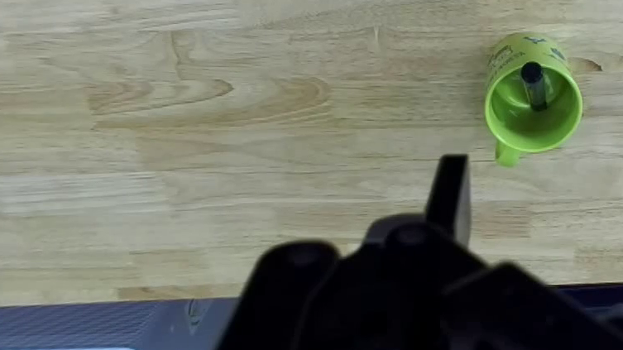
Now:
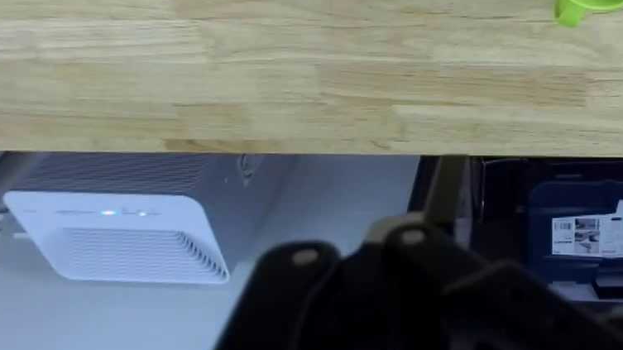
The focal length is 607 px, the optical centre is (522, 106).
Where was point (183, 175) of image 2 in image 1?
[127, 325]
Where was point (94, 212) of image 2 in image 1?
out of view
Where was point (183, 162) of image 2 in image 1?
[128, 311]
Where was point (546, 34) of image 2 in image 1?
[489, 172]
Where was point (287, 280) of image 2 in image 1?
on the gripper
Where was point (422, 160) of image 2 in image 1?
hidden
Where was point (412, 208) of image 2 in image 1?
hidden
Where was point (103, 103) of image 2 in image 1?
[60, 254]
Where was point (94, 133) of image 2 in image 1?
[46, 285]
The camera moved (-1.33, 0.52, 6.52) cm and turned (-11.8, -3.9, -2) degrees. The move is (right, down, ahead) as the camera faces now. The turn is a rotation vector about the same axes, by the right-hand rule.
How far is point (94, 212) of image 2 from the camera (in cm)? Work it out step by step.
Match in image 1: out of view, so can't triangulate
Depth: about 103.9 cm
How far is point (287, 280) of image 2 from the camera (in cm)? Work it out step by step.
Match in image 1: it moves with the camera, so can't triangulate
Depth: about 10.1 cm
